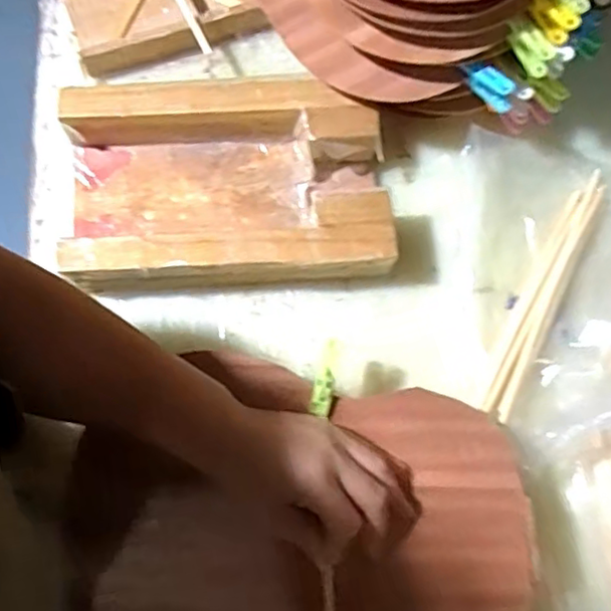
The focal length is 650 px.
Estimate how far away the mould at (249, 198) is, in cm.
55.7
